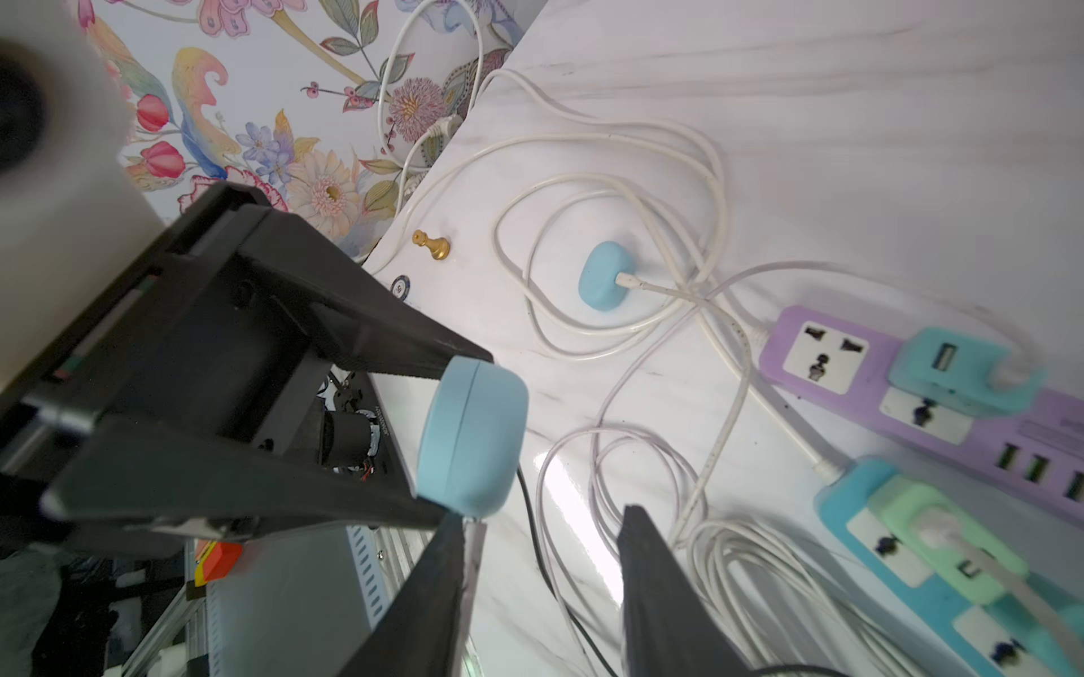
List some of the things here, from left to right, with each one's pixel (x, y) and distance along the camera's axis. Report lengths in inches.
1. gold chess pawn: [439, 247], 19.5 in
2. green plug adapter: [901, 500], 6.8 in
3. teal plug adapter: [946, 368], 6.8 in

